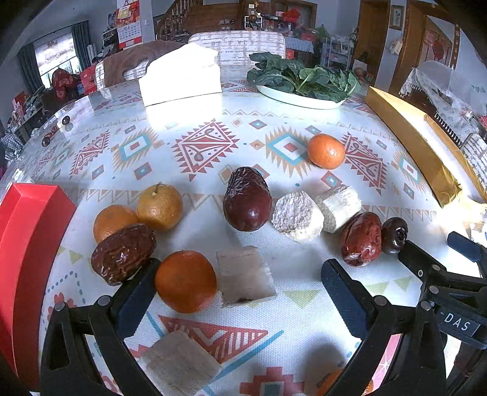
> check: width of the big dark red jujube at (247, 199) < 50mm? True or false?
True
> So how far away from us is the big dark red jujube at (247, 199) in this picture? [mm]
111
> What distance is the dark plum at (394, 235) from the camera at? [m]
0.099
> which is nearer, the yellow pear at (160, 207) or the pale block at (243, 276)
pale block
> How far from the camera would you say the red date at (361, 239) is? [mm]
95
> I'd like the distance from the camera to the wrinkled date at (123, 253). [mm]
78
